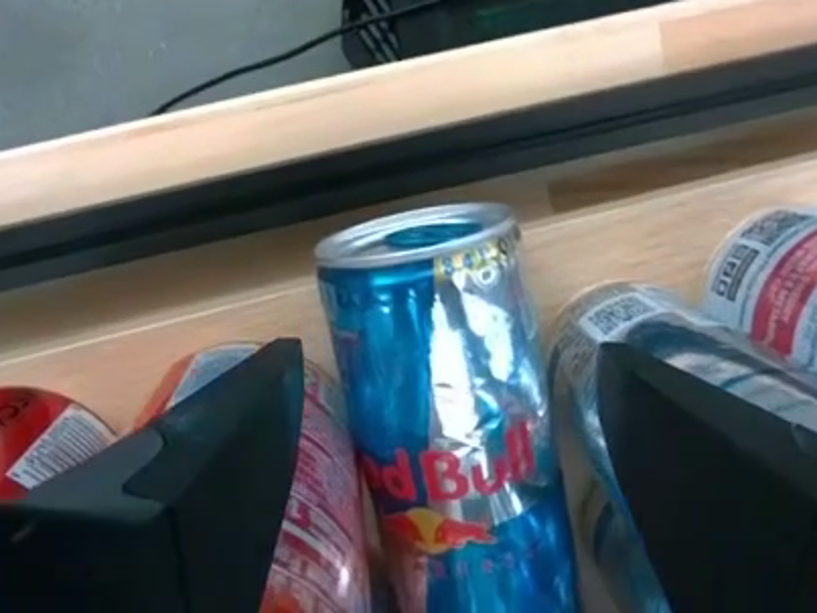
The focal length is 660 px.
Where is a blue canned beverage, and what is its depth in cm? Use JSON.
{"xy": [444, 388], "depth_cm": 15.1}
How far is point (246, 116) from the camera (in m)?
0.22
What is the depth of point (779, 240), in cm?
17.8
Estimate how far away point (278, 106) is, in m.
0.22
